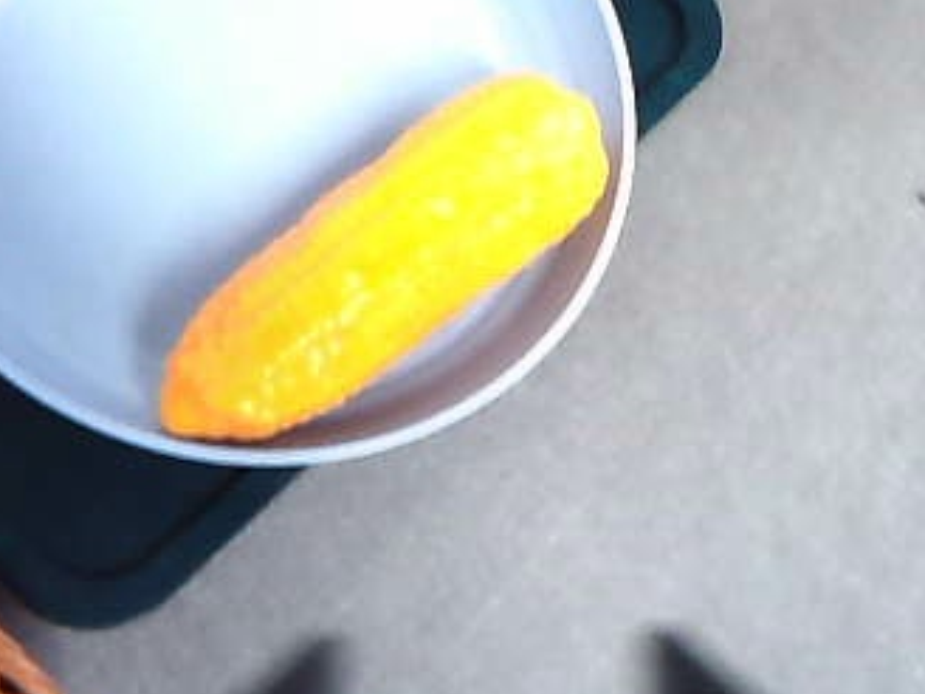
est. length of the corn @ <387, 258>	13.7 centimetres.
estimated width of the corn @ <387, 258>	4.5 centimetres.
depth at the corn @ <387, 258>	31.7 centimetres.
the plate @ <86, 18> camera distance	35.7 centimetres.
